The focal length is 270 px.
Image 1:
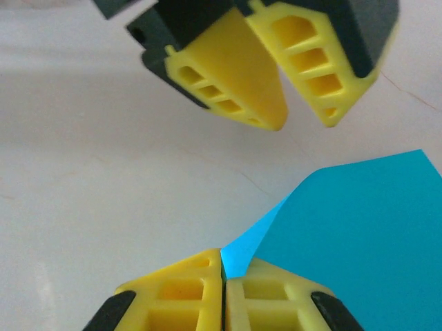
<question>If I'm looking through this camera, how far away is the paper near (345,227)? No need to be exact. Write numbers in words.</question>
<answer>Sixteen centimetres</answer>
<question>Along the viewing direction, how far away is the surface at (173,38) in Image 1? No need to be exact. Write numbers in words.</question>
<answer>Nine centimetres</answer>
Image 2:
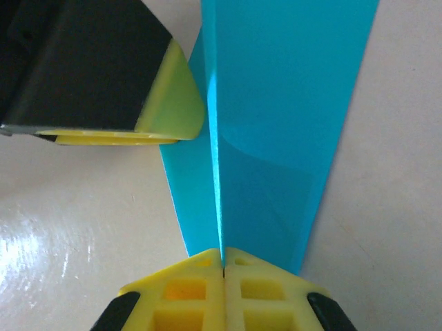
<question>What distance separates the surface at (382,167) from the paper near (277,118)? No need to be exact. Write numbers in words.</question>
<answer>Five centimetres</answer>
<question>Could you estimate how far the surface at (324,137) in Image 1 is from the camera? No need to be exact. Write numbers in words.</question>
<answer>Twenty centimetres</answer>
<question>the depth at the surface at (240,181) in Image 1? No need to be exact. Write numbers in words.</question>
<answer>Eighteen centimetres</answer>
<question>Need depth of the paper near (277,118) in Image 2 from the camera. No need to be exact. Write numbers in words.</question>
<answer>Thirteen centimetres</answer>
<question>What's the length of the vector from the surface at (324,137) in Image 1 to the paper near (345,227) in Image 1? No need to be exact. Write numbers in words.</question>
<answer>Seven centimetres</answer>
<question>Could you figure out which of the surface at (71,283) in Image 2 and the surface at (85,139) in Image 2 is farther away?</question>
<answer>The surface at (71,283) in Image 2</answer>
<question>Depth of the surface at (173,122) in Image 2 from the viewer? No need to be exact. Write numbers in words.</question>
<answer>Ten centimetres</answer>
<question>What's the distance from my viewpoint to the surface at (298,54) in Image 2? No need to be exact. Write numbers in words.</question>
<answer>Thirteen centimetres</answer>
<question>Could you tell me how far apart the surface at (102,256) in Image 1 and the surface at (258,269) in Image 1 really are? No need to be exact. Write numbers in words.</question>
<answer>Eleven centimetres</answer>
